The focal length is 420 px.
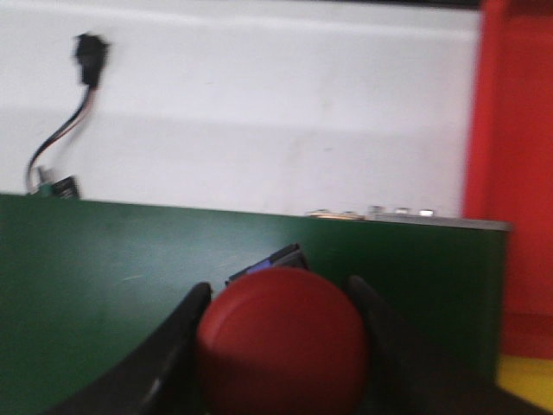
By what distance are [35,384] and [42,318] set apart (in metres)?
0.036

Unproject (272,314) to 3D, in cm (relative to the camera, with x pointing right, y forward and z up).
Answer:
(0.0, 8.3, -2.3)

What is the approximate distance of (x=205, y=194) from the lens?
1.043ft

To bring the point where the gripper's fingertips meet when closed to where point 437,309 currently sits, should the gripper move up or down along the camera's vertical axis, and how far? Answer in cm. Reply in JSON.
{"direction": "down", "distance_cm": 2.8}

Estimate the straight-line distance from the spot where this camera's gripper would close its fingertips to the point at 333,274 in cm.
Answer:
12.1

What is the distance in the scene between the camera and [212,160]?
0.322 meters

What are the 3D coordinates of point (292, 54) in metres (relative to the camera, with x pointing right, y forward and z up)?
(0.014, 0.329, 0.110)

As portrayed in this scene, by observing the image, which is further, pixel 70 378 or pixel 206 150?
pixel 206 150

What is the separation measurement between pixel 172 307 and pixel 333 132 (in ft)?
0.550

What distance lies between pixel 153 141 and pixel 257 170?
85 millimetres

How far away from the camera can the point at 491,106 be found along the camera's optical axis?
27.8cm

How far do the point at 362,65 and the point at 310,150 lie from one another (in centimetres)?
7.6

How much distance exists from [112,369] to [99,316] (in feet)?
0.610

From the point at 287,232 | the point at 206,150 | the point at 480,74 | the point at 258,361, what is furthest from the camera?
the point at 206,150

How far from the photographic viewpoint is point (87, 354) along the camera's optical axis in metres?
0.242

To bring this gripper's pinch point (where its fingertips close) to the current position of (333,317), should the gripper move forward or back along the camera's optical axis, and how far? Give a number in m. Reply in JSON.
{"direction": "back", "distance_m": 0.031}

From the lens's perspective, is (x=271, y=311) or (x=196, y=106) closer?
(x=271, y=311)

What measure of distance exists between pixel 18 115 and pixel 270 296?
338 mm

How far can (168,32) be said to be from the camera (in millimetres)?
342

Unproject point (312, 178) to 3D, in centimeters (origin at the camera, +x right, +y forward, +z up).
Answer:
(2.8, 31.2, 1.4)

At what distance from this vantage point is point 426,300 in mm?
228

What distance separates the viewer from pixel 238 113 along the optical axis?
0.326 meters

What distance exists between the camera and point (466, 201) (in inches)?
10.66

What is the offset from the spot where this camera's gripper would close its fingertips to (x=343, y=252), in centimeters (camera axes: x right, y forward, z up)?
(3.5, 11.8, 0.1)

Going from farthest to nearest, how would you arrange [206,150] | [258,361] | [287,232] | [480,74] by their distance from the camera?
[206,150] > [480,74] > [287,232] > [258,361]

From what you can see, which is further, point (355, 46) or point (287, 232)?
point (355, 46)

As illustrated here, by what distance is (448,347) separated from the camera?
0.734ft
